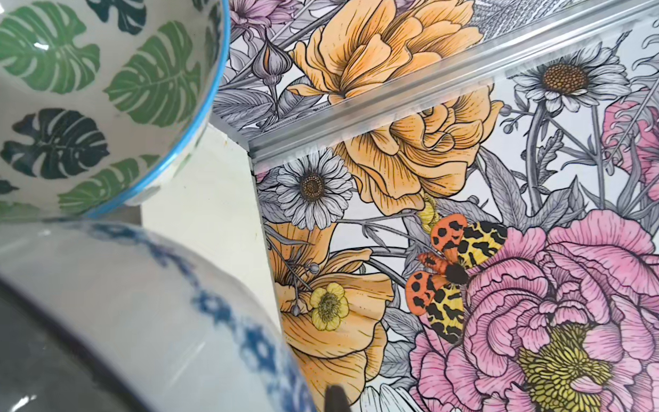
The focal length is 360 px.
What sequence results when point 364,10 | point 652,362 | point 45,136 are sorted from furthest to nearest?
point 652,362
point 364,10
point 45,136

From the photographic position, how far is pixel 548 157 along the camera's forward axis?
47.9cm

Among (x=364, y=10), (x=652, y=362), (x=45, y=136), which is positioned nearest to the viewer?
(x=45, y=136)

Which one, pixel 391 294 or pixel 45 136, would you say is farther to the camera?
pixel 391 294

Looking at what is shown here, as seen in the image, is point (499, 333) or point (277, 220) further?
point (277, 220)

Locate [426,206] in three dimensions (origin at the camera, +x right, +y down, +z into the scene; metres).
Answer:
(0.133, 0.002, 0.506)

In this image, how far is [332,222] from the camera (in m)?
0.536

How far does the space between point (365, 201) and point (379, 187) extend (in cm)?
2.8

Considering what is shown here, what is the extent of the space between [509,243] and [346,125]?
0.871ft

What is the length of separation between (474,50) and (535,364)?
37.7cm

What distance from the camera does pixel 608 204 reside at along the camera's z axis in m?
0.455

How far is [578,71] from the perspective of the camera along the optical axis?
0.487m

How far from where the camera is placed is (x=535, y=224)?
0.469 meters

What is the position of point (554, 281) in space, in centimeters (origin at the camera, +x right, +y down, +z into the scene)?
(27.2, 8.6, 45.4)

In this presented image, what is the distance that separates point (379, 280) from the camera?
1.653ft

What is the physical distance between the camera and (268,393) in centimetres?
6.4

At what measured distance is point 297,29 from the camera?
1.222ft

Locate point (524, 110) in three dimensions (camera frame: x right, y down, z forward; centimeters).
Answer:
(25.9, -11.9, 49.6)

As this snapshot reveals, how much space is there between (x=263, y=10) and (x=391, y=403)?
458mm

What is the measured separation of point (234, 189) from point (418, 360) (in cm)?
31.1

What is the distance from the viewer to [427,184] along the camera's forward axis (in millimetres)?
511

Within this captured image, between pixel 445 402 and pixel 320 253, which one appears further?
pixel 320 253

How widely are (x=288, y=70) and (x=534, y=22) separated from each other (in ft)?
1.056
